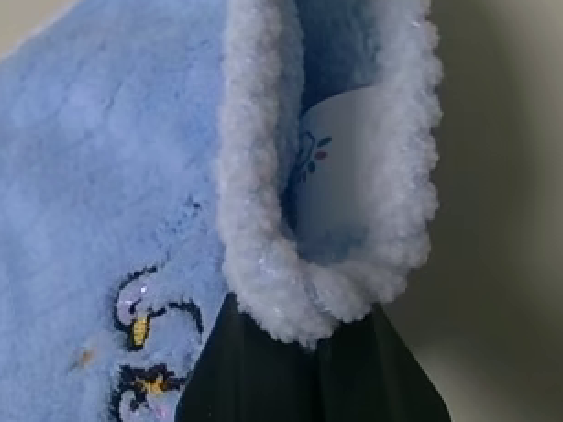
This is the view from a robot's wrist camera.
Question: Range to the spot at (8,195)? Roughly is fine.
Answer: 0.19 m

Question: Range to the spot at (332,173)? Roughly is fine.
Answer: 0.13 m

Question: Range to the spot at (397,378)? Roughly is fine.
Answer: 0.10 m

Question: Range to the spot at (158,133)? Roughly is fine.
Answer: 0.17 m

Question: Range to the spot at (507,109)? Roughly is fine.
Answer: 0.17 m

